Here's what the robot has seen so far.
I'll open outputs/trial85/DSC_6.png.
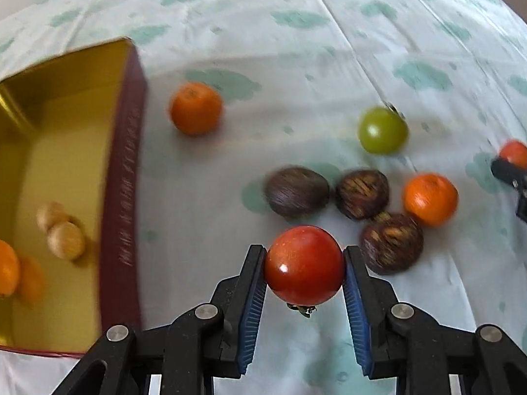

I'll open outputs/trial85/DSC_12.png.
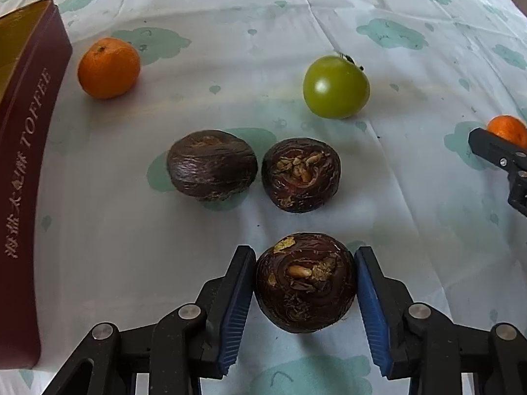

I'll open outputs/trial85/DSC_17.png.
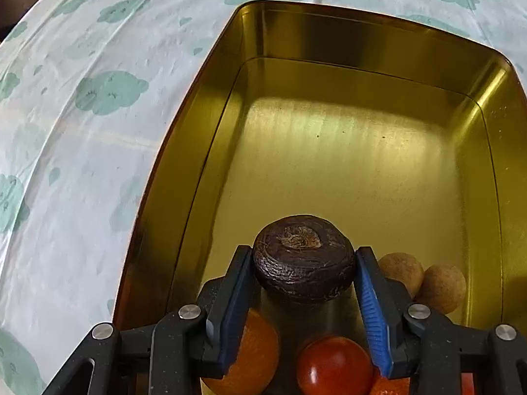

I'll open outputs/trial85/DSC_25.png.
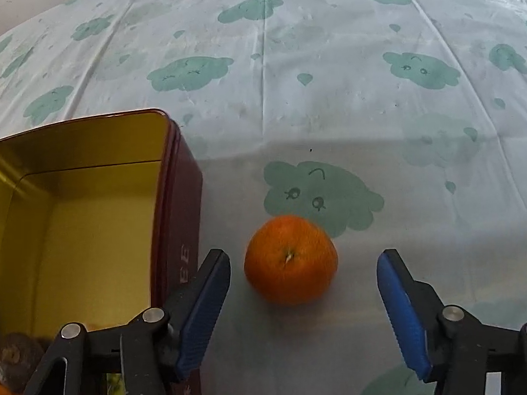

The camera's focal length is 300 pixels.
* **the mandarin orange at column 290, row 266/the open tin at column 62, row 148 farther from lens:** The open tin.
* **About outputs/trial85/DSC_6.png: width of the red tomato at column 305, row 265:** 3.0 cm.
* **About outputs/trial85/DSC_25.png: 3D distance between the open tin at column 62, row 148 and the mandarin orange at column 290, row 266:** 15.8 cm.
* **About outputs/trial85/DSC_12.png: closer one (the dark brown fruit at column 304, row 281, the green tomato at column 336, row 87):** The dark brown fruit.
